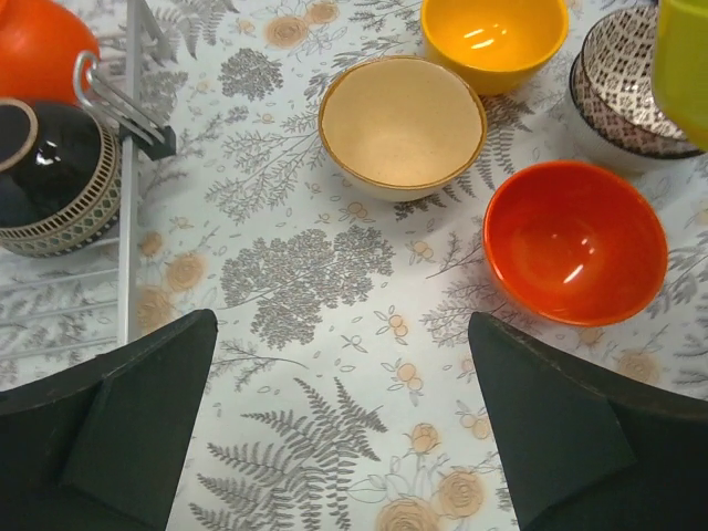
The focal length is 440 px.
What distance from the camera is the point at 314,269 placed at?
32.8cm

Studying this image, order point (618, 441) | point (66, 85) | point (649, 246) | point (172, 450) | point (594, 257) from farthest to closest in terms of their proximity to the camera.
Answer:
point (66, 85) > point (594, 257) > point (649, 246) > point (172, 450) > point (618, 441)

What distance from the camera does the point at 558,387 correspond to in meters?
0.087

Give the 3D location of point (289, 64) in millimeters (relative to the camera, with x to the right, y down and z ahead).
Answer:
(-51, -188, 395)

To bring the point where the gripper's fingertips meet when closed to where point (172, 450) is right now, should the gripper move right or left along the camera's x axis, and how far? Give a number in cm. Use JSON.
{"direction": "left", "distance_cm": 4.5}

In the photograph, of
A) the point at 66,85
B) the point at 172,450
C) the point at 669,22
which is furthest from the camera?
the point at 66,85

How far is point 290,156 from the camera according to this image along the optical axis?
362 mm

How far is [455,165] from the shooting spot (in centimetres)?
30.1

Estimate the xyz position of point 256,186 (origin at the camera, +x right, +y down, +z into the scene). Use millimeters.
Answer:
(-73, -68, 354)

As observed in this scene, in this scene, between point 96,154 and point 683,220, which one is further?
point 683,220

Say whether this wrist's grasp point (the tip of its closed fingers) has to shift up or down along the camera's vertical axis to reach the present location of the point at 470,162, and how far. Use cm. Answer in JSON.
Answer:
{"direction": "up", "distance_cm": 8.8}

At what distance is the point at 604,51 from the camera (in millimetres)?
317

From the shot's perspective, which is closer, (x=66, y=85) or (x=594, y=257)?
(x=594, y=257)

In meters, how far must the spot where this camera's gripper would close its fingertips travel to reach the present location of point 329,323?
0.166

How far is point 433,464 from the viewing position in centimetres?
28.0

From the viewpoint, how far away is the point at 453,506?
0.891 ft

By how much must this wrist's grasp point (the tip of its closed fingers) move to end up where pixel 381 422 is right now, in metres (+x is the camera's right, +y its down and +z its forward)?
(0.025, 0.084, 0.141)

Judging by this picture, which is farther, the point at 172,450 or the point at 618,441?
the point at 172,450

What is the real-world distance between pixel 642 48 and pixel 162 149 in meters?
0.362

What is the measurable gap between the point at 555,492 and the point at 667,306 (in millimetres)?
290

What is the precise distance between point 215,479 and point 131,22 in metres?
0.339

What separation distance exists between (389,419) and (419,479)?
1.61 inches

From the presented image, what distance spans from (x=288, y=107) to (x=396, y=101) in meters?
0.100

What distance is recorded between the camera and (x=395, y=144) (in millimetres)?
349

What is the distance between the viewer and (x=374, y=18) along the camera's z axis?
0.410 m

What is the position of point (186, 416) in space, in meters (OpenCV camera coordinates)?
(-0.046, 0.043, 0.126)

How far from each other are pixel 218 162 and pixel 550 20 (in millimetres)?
289
